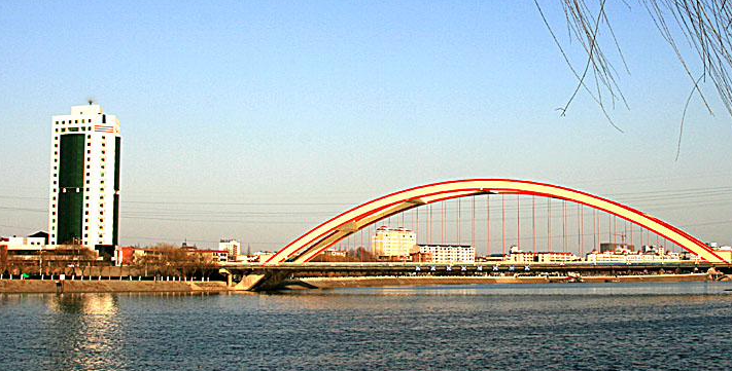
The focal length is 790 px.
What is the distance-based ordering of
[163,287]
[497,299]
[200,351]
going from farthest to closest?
1. [163,287]
2. [497,299]
3. [200,351]

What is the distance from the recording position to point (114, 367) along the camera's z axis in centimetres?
2168

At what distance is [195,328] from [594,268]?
3501 cm

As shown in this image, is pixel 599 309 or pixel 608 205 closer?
pixel 599 309

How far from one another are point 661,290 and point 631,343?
54.6m

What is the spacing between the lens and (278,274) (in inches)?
2944

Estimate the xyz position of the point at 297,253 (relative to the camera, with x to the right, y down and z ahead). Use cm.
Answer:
(-629, 621, 7258)

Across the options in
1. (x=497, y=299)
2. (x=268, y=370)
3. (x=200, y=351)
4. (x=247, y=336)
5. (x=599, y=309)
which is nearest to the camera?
(x=268, y=370)

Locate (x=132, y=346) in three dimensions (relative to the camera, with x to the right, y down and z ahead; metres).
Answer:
(-7.62, 5.27, 26.06)

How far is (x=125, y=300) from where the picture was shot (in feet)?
172

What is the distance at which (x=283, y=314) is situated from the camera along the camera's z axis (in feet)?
133

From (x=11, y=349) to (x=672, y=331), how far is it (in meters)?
23.7

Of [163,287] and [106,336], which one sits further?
[163,287]

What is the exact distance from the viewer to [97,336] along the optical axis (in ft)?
94.7

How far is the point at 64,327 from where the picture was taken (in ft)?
105

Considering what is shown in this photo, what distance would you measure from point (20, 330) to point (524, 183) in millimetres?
46651

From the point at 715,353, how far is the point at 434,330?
437 inches

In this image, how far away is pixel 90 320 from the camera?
35.6 meters

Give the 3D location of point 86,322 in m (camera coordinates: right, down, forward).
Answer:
(-12.03, 5.91, 34.51)

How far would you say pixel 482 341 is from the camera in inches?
1076

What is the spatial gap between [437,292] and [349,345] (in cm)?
4984

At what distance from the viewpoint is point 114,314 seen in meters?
38.9

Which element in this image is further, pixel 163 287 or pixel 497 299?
pixel 163 287
